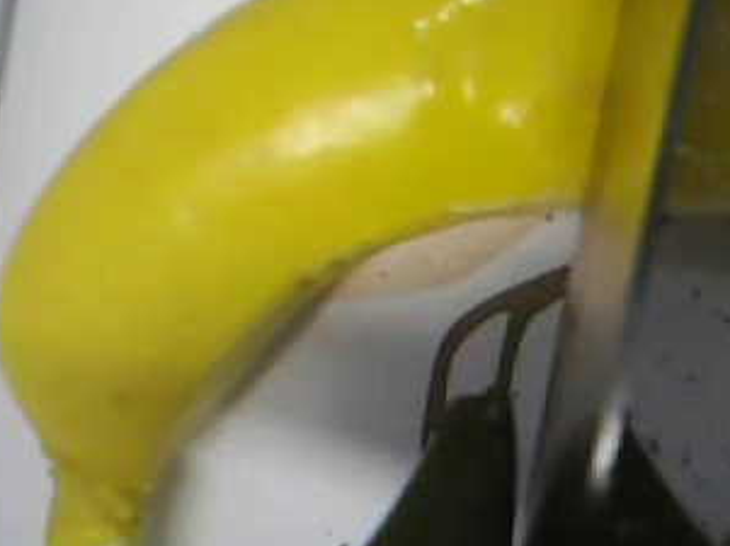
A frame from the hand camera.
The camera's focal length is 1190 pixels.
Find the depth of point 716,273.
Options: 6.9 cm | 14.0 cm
14.0 cm
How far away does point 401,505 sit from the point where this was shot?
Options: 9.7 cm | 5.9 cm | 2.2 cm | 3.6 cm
9.7 cm
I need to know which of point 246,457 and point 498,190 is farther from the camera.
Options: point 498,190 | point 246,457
point 246,457
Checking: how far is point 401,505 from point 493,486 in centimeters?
0.8 cm.
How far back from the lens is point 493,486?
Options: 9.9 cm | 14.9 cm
9.9 cm
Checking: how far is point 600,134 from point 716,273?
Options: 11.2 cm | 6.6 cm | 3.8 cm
3.8 cm
